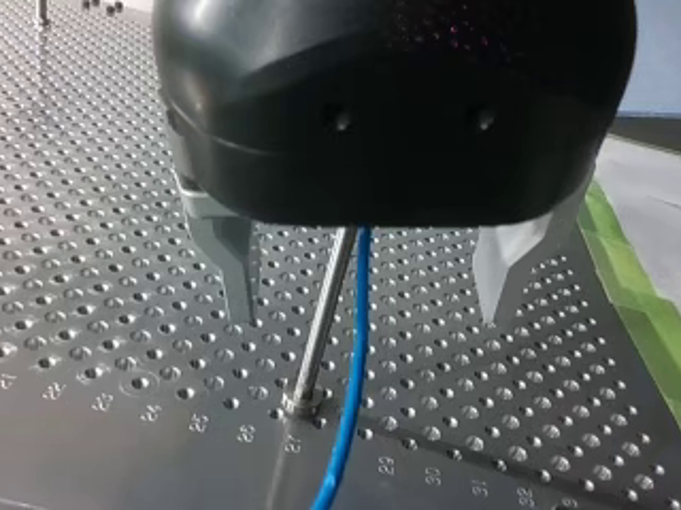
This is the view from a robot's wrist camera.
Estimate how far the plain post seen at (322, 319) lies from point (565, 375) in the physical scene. about 16.3 centimeters
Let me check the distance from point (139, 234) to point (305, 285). about 10.4 centimeters
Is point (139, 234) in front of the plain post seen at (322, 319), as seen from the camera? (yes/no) no
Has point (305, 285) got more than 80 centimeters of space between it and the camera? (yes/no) no
